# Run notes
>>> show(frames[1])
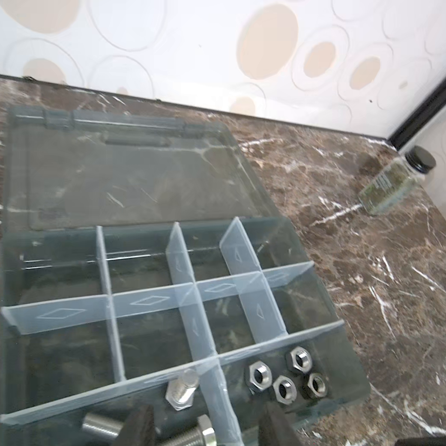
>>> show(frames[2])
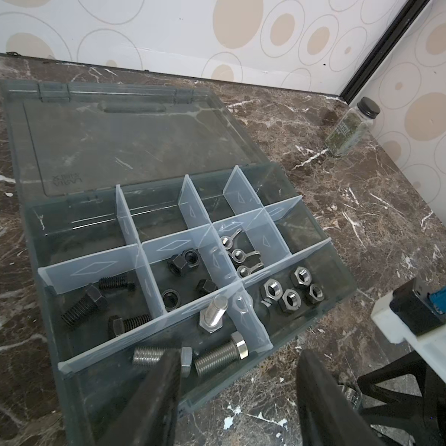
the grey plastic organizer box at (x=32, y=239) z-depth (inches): 8
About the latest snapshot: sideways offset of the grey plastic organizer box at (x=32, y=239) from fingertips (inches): left by 6
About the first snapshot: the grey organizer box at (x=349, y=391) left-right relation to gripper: right
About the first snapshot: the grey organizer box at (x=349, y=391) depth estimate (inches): 11
